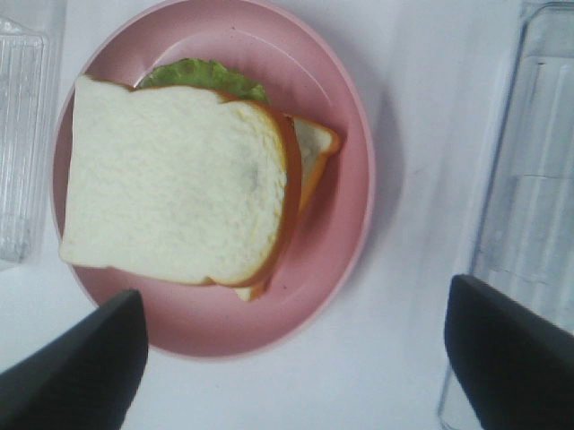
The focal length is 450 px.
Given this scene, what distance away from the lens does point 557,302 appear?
22.7cm

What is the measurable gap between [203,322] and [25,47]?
0.786ft

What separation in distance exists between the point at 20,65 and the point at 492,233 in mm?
339

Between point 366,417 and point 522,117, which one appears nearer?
point 522,117

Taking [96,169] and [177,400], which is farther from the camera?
[177,400]

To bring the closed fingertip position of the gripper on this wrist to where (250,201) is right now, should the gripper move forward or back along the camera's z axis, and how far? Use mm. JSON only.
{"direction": "forward", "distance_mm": 98}

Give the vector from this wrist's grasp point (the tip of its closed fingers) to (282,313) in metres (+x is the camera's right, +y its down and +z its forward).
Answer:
(-0.002, 0.035, 0.138)

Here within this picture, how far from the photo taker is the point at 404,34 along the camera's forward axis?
245 mm

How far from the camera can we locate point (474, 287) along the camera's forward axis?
0.359ft

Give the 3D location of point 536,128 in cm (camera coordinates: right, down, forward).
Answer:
(12.5, -3.5, 22.7)

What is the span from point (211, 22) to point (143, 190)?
0.107m

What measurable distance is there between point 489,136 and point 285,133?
4.17 inches

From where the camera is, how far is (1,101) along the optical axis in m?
0.340

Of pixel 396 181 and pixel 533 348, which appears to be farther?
pixel 396 181

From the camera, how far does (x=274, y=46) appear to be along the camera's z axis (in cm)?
25.8

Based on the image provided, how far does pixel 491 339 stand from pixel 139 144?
0.641 ft

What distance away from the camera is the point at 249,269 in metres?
0.221

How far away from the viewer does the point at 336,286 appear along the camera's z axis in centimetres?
22.7

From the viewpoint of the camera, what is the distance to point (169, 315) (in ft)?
0.931

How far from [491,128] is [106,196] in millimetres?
208

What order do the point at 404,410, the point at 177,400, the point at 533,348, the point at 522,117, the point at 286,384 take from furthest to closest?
the point at 177,400 → the point at 286,384 → the point at 404,410 → the point at 522,117 → the point at 533,348

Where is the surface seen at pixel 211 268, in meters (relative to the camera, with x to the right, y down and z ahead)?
(-0.038, 0.035, 0.228)

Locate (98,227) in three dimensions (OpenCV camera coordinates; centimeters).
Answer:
(-10.4, 1.6, 24.9)

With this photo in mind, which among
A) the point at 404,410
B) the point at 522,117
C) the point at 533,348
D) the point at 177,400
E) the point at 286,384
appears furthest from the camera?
the point at 177,400

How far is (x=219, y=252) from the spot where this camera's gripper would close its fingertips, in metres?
0.111

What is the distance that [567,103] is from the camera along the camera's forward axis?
22.2cm

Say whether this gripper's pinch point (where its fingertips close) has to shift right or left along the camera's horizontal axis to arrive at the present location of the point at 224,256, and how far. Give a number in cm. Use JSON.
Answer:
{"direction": "left", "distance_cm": 3.1}
